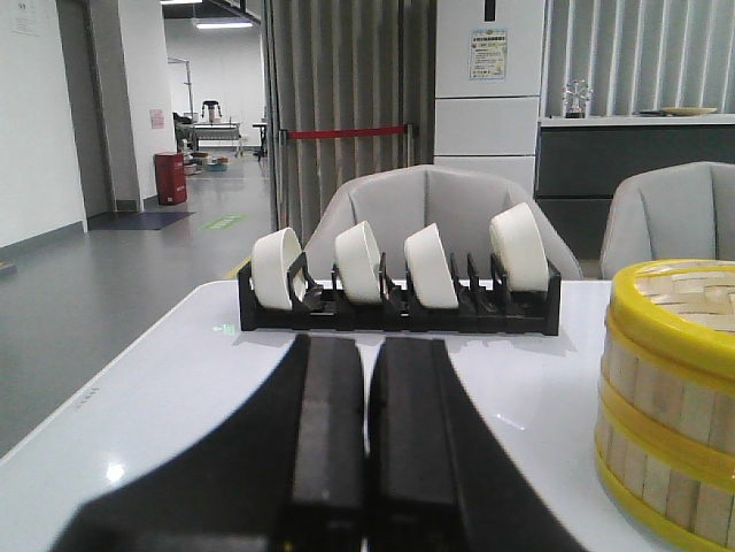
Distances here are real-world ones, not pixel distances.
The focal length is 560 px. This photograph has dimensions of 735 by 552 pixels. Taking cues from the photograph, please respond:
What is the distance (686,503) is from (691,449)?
38 millimetres

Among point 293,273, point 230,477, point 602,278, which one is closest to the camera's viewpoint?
point 230,477

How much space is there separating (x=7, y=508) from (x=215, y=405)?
0.185 meters

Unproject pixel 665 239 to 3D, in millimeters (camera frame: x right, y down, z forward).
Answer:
(552, -20, 1054)

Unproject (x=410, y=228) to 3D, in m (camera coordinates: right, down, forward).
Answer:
(0.081, -0.042, 1.078)

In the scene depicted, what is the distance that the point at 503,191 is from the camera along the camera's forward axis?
1.056 meters

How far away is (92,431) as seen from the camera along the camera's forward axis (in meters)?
0.513

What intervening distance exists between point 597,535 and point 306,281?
52.0cm

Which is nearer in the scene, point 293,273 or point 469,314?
point 469,314

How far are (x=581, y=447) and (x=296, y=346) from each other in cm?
43.1

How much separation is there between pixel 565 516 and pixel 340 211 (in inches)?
28.59

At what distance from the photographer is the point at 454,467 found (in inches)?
3.27

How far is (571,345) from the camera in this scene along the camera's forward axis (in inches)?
26.62

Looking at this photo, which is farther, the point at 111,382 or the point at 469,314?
the point at 469,314

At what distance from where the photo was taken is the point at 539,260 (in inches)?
27.15

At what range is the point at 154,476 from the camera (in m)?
0.074

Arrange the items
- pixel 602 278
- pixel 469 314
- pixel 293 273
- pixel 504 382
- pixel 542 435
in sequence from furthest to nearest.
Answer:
pixel 602 278
pixel 293 273
pixel 469 314
pixel 504 382
pixel 542 435

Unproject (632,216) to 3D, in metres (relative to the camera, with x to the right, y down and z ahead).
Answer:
(0.488, -0.062, 1.049)

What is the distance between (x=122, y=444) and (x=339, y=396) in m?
0.465

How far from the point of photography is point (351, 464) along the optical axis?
8.5 cm

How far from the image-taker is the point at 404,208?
1082 mm

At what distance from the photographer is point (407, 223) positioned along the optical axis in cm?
107.7
